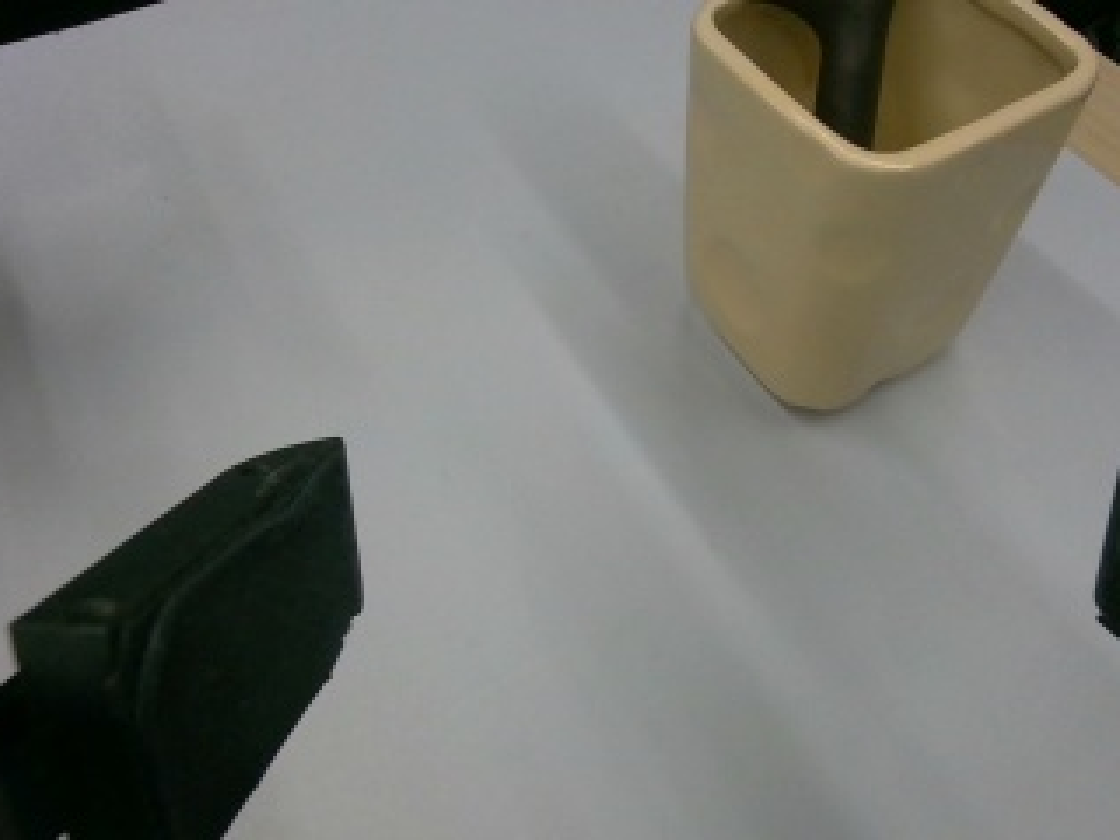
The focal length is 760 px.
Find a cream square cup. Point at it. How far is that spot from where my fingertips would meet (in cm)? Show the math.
Where the fingertips would meet: pixel (719, 477), depth: about 11.2 cm
Cream square cup: pixel (848, 236), depth: about 18.4 cm
Forward = object depth - fingertip depth = 18.4 - 11.2 = 7.2 cm
Right of the fingertips: about 3.7 cm
Down from the fingertips: about -5.3 cm
Straight-line distance = sqrt(forward^2 + right^2 + down^2) = sqrt(7.2^2 + 3.7^2 + (-5.3)^2) = 9.7 cm
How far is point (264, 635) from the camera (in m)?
0.068
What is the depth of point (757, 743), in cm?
20.7
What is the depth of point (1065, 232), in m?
0.304
